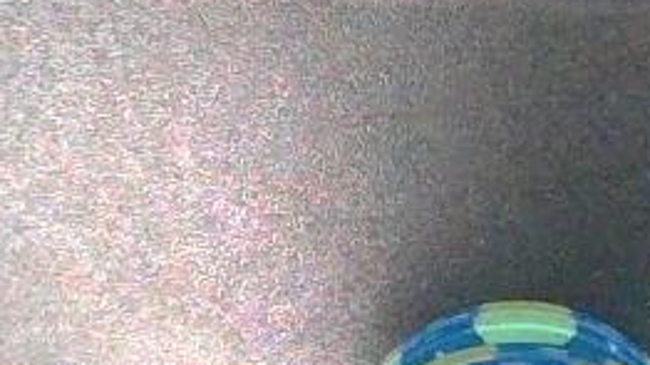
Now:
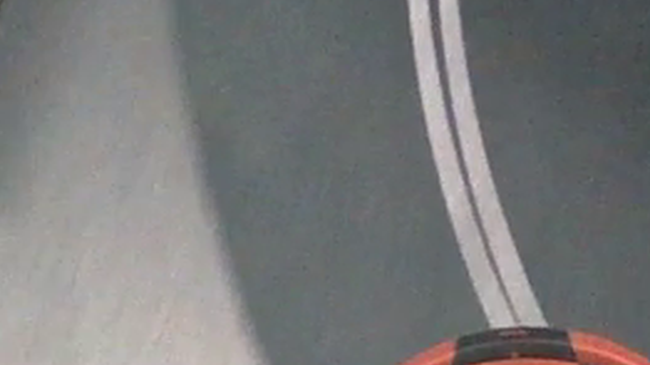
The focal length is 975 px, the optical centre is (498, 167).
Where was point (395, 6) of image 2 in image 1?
out of view
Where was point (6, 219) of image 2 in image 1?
out of view
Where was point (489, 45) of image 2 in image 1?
out of view
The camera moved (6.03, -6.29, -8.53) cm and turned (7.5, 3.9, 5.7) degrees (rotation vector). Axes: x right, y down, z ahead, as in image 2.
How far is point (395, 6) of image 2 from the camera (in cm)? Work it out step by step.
Same point in image 1: out of view, so can't triangulate
Depth by eye ≈ 17.7 cm
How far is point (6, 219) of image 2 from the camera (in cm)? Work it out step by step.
Same point in image 1: out of view, so can't triangulate
Depth by eye ≈ 18.1 cm
